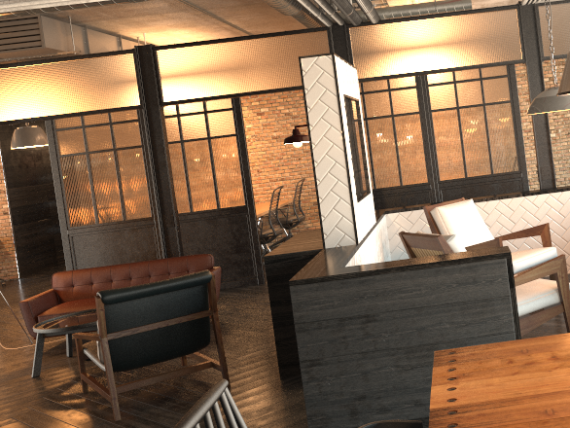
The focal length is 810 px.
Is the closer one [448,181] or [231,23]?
[448,181]

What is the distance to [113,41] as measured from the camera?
32.4 ft

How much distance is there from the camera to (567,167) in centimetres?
1258

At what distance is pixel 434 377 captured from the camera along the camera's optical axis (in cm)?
237

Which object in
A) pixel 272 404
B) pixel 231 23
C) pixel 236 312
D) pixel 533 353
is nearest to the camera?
pixel 533 353

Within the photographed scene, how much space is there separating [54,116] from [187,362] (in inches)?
140

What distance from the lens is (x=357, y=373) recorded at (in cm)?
438

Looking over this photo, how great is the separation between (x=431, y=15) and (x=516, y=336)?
4798 mm

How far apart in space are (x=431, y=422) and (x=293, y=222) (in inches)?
412

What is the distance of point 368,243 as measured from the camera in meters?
6.06

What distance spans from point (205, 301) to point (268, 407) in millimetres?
960

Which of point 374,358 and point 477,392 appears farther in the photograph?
point 374,358

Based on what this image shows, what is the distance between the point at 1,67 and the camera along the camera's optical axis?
906cm

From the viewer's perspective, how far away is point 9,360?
790 cm

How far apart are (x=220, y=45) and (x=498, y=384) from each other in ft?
22.7

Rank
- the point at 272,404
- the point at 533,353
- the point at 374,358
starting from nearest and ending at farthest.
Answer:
the point at 533,353
the point at 374,358
the point at 272,404

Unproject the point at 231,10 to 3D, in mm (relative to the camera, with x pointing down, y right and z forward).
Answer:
(-2221, -554, 9115)

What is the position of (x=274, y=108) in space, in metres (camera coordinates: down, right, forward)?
(-1.70, -0.14, 13.43)

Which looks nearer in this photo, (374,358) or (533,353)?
(533,353)

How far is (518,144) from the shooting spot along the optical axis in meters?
9.11

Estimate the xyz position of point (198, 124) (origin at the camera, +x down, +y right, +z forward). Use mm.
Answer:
(-1037, -945, 9854)

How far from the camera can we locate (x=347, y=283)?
14.3 feet

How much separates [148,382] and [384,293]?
2071 millimetres
